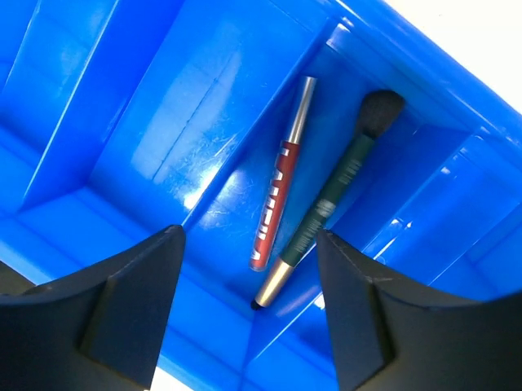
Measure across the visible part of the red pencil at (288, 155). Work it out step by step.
Actual size ≈ 13.5 cm
Opposite edges: (256, 271), (310, 77)
Size in the image = √((310 - 256)² + (271 - 77)²) = 201 px
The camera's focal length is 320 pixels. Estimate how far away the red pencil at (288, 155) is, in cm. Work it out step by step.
Distance from the camera = focal length · actual size / size in the image = 320 · 13.5 / 201 = 21.5 cm
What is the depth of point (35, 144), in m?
0.23
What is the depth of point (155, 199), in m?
0.23
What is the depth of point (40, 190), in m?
0.19
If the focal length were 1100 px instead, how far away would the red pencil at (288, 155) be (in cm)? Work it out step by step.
Distance from the camera = focal length · actual size / size in the image = 1100 · 13.5 / 201 = 73.9 cm
